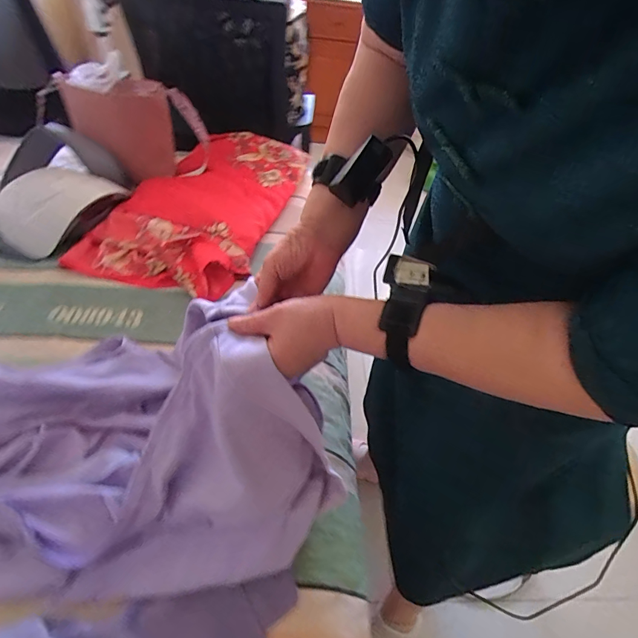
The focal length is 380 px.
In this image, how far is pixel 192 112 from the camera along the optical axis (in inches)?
35.01

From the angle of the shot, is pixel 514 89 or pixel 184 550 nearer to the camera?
pixel 514 89

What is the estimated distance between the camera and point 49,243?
0.78 metres

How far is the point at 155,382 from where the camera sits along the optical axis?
57.1cm

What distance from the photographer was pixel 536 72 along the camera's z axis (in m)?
0.18

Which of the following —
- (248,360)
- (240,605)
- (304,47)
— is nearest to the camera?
(248,360)

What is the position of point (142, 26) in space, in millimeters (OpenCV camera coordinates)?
(-484, -800, 1048)

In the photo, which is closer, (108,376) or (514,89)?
(514,89)

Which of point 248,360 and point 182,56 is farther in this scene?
point 182,56

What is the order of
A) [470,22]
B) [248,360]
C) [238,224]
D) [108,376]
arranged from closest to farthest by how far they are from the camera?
[470,22], [248,360], [108,376], [238,224]

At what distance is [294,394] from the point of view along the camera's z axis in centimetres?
38.6

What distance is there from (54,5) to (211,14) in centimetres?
120.6

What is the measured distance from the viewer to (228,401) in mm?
388

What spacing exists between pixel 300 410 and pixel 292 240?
0.610ft

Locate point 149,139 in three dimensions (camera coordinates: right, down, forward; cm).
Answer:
(-44.6, -46.8, 100.0)

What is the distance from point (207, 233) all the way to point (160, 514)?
539mm

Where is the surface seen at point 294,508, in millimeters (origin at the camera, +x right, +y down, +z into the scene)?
(-29, 221, 444)

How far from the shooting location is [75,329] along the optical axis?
652mm

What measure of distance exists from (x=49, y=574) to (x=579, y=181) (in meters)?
0.59

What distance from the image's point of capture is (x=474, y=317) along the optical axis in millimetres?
322

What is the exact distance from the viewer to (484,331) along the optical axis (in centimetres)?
31.3

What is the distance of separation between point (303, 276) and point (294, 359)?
11.5cm

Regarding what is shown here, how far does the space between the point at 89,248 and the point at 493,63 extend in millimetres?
792
